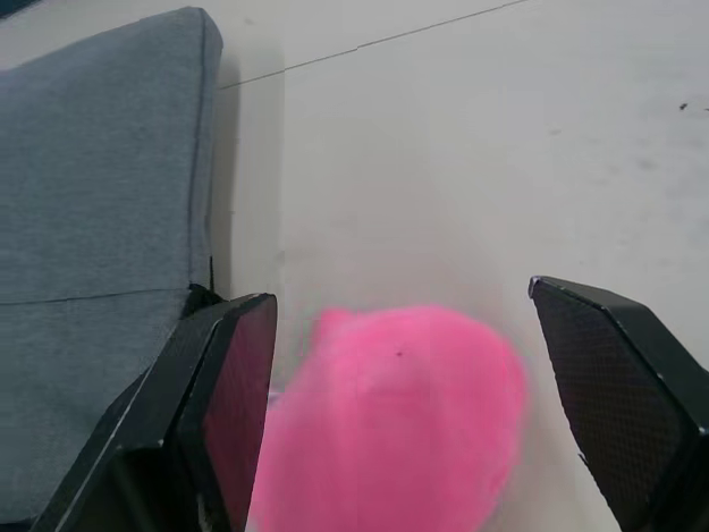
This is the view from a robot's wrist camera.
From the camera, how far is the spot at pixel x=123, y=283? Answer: Roughly 20.3 centimeters
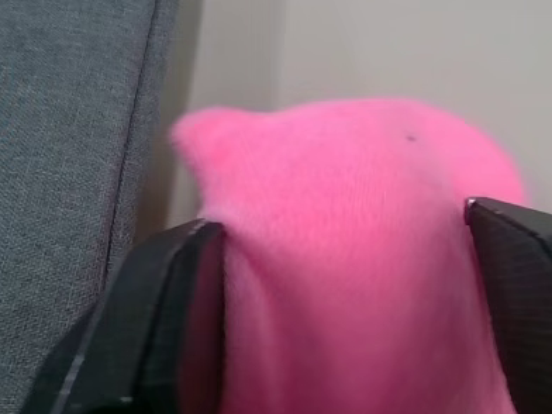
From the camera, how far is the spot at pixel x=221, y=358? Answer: Roughly 8.5 centimeters
